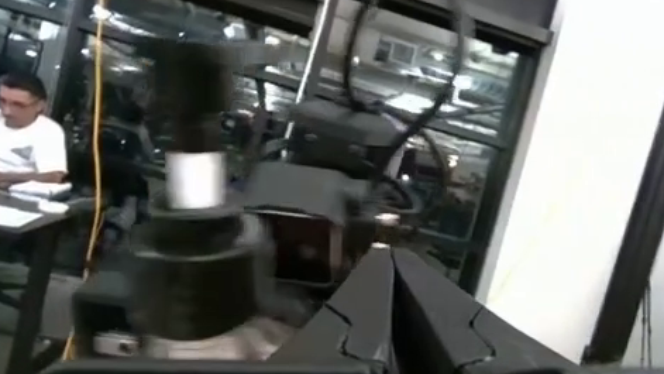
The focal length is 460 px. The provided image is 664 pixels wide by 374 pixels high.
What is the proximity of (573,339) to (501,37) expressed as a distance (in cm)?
211.9

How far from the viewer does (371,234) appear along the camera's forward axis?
0.720 ft

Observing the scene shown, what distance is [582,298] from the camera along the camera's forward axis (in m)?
2.816

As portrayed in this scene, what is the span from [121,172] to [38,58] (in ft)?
3.010

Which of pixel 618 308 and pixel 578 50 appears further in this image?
pixel 578 50

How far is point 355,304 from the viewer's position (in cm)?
7.5

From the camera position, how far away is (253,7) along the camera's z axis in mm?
3049

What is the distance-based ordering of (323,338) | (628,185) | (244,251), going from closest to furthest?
(323,338) < (244,251) < (628,185)

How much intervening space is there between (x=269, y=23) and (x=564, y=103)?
2.081 metres

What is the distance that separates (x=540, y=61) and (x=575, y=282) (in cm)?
156.4

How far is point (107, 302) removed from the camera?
0.211 m

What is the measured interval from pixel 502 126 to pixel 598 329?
3085 millimetres

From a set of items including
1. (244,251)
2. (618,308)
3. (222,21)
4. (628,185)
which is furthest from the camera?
(222,21)

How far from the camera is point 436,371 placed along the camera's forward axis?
6.3cm

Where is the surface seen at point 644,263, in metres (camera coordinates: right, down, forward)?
(0.408, 0.099, 0.583)

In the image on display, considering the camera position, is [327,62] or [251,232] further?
[327,62]

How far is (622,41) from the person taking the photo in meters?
2.817

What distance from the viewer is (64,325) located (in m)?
2.448

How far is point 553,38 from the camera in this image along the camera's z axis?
125.30 inches

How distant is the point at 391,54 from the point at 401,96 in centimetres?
32.9

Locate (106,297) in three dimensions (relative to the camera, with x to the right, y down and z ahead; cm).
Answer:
(-10.4, 5.1, 21.1)

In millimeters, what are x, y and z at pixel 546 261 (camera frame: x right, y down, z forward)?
(1427, 497, 3004)
